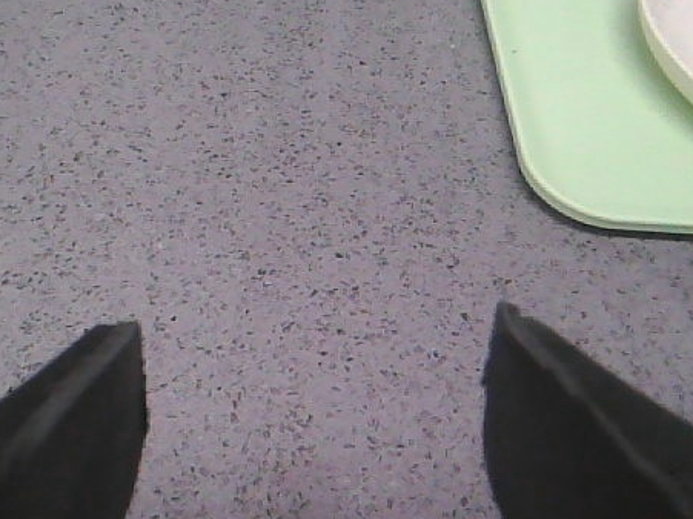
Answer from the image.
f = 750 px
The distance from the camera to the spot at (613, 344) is 28.9 centimeters.
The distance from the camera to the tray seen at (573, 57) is 38.3 centimeters.
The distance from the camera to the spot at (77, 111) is 31.8 centimeters.
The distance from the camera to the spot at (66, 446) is 8.5 centimeters.
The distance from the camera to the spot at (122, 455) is 10.3 centimeters.
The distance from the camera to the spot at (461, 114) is 35.0 centimeters.
